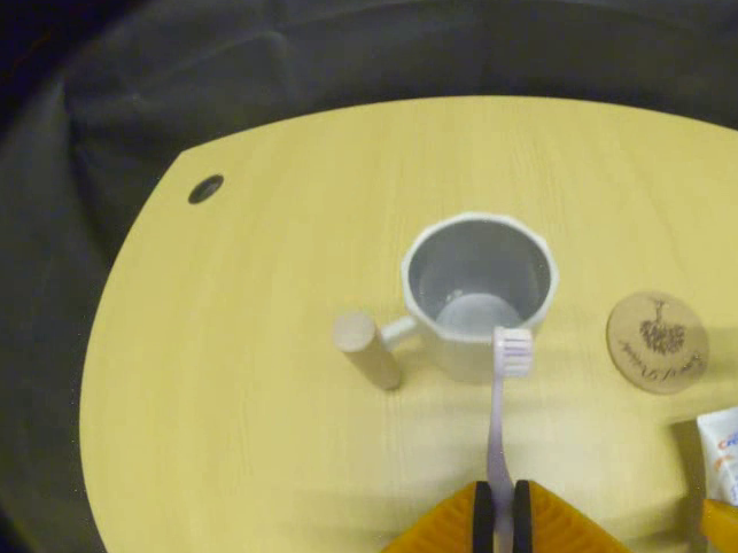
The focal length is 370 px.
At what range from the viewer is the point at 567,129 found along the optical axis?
16.49 inches

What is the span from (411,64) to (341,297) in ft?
1.572

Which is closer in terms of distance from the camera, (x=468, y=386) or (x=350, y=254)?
(x=468, y=386)

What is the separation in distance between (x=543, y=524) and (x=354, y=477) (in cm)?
17.9

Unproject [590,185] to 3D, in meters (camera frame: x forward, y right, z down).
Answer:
(0.349, 0.236, -0.128)

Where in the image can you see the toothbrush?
(500, 417)

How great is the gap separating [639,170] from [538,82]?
0.938ft

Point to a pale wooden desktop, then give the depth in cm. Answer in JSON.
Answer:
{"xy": [239, 394], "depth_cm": 30.1}

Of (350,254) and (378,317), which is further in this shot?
(350,254)

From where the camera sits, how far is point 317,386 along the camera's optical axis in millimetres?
285

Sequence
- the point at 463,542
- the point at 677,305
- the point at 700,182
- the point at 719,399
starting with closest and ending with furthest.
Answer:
1. the point at 463,542
2. the point at 719,399
3. the point at 677,305
4. the point at 700,182

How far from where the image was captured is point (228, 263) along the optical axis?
1.348 feet

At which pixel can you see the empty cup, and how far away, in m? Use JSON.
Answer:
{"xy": [478, 296], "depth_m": 0.266}

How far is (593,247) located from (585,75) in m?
0.428

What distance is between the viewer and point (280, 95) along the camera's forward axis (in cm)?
60.9

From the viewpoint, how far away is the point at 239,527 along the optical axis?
0.231 metres

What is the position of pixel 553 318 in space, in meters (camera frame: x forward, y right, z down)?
(0.267, 0.148, 0.037)

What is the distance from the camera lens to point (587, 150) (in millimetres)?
385

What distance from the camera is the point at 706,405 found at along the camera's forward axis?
0.598 feet

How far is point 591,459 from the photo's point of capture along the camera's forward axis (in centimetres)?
19.3
